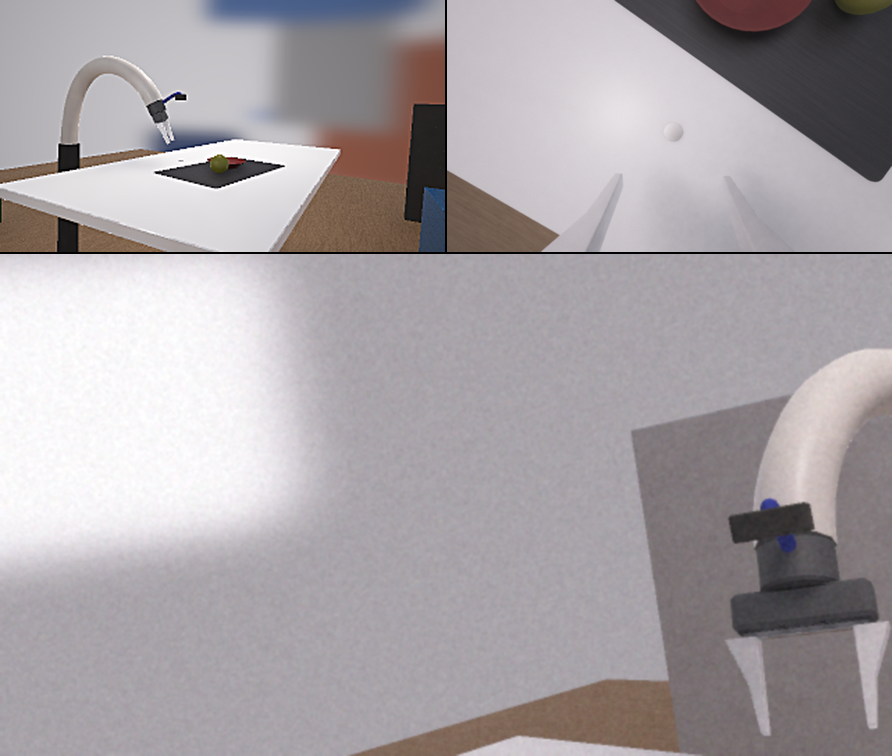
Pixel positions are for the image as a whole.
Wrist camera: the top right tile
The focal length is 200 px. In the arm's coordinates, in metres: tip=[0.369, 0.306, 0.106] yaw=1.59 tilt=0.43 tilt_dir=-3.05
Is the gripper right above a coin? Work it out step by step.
Coin: pixel (673, 132)
Where the gripper would land: (674, 167)
Gap right in the image ≈ -0.001 m
Gap up in the image ≈ 0.042 m
Image right, in the arm's axes = (cos(yaw), sin(yaw)) = (cos(1.59), sin(1.59)) = (-0.019, 1.000)
Image up, in the arm's axes = (-sin(yaw), cos(yaw)) = (-1.000, -0.019)
Move = gap right * image right + gap up * image up = -0.001 * (-0.019, 1.000) + 0.042 * (-1.000, -0.019) = (-0.042, -0.002) m
Target = tip + move = (0.369, 0.306) + (-0.042, -0.002) = (0.327, 0.304) m
Distance to move = sqrt((-0.042)^2 + (-0.002)^2) = 0.042 m
Lined up (within 0.02 m)? 0.042 >= 0.02, so no
